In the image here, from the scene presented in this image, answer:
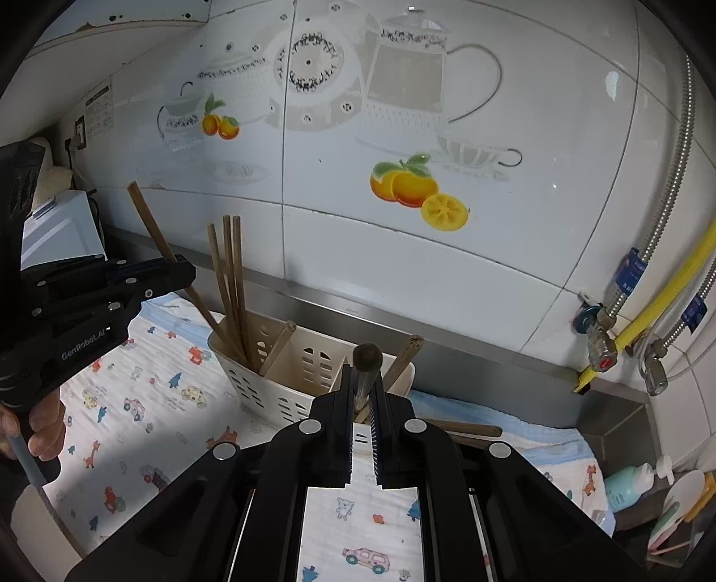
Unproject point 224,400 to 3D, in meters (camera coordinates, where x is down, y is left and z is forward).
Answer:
(0.134, 0.185, 0.337)

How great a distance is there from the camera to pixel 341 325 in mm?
347

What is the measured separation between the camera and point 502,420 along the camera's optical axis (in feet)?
1.15

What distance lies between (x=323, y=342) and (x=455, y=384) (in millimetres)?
200

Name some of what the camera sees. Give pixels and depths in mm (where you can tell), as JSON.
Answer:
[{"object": "cream slotted utensil holder", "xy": [287, 367], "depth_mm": 291}, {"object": "steel ledge", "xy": [447, 335], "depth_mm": 326}, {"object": "white appliance", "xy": [54, 233]}, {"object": "teal bottle", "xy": [627, 486]}]

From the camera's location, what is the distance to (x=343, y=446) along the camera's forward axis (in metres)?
0.07

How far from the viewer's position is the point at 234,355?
0.915ft

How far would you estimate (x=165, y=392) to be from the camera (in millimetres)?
323

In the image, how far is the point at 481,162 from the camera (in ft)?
0.66

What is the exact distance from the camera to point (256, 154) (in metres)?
0.26

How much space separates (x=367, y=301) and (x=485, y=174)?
0.21m

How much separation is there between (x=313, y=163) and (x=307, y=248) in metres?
0.10

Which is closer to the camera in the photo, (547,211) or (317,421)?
(317,421)

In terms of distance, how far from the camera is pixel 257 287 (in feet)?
1.17

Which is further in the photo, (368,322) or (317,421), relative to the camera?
(368,322)

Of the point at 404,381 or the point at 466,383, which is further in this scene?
the point at 466,383

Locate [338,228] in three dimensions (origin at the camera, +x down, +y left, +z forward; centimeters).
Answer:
(-8.3, 2.0, 29.4)

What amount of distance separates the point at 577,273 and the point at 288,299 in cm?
34.8
